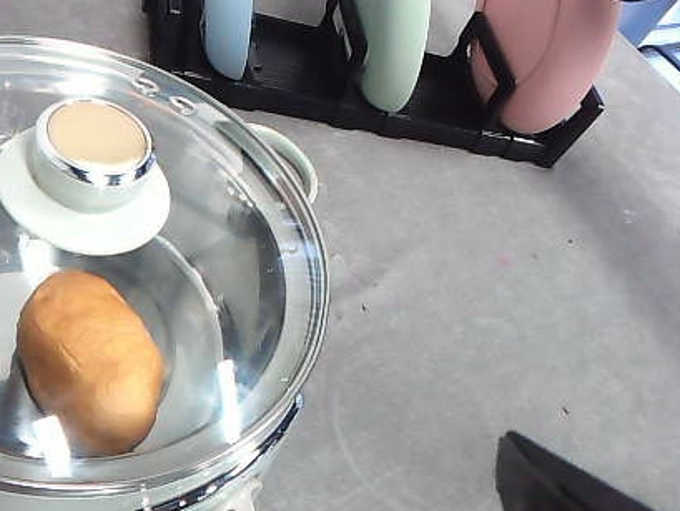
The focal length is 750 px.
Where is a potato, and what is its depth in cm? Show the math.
Location: (88, 355)
Endpoints: (33, 294), (147, 431)
Span in the image = √((147 − 33)² + (431 − 294)²) = 178 px
Real span ≈ 8.2 cm
Distance from the camera = focal length × real span / span in the image = 750 × 8.2 / 178 = 34.6 cm
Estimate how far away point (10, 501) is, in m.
0.262
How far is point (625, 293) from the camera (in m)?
0.669
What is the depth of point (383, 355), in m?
0.535
